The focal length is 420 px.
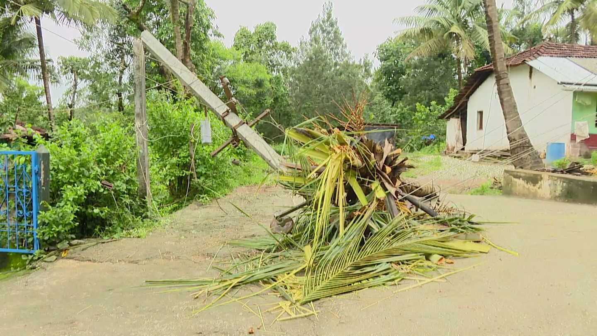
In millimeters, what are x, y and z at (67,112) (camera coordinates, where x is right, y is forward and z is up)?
(-12376, 22703, 2969)

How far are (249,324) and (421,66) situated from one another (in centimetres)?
2462

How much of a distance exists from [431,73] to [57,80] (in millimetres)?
22491

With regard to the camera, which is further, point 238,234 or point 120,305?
point 238,234

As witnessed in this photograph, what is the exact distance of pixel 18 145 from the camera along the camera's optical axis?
6.19 m

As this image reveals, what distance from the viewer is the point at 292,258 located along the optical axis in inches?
163

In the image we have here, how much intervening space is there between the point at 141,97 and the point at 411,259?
514 centimetres

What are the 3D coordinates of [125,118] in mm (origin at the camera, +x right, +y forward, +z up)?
(-5266, 12906, 1511)

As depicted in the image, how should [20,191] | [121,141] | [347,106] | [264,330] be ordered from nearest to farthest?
[264,330] < [347,106] < [20,191] < [121,141]

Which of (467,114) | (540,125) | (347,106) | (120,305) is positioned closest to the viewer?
(120,305)

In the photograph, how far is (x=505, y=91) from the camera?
9.93 m

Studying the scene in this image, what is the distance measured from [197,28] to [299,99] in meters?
14.5

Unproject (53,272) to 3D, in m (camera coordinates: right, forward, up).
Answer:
(-2.84, 4.90, -1.21)

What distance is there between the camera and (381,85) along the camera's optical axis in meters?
27.5

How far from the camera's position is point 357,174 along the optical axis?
4.39 metres

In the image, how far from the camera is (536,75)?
1498cm

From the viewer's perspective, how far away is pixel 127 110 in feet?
51.0

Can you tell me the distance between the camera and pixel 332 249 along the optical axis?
3865 millimetres

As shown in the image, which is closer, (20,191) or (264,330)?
(264,330)

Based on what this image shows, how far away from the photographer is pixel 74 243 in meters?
5.87

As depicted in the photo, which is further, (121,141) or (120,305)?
(121,141)

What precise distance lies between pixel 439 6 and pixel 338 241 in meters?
21.5

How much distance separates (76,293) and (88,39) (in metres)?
20.6
